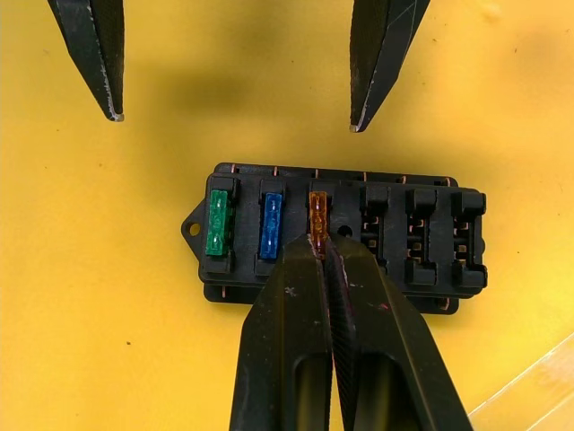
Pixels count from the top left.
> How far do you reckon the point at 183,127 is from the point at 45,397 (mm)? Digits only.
113
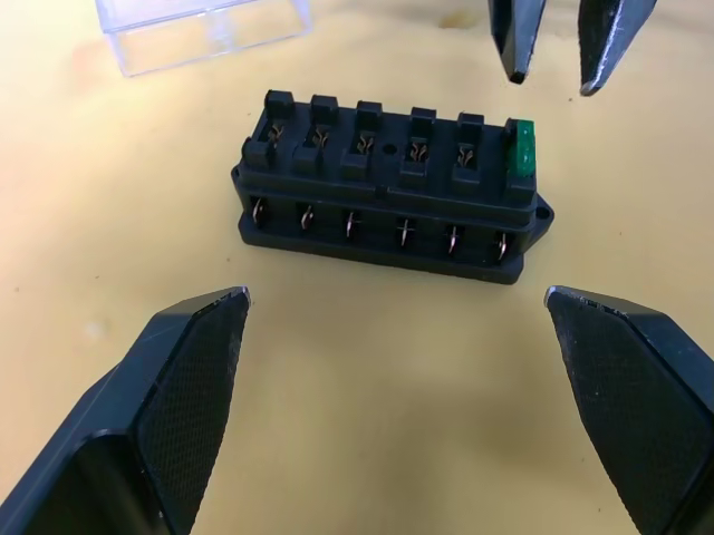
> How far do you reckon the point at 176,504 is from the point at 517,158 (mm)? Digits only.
113
